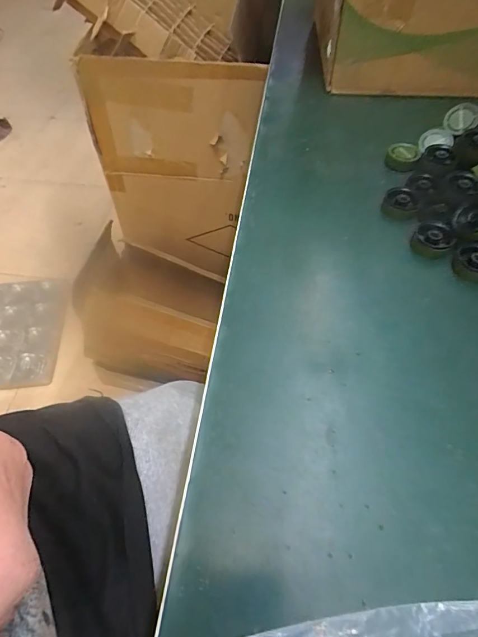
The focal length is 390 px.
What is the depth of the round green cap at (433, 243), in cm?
25.7
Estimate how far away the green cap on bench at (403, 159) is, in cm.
31.4
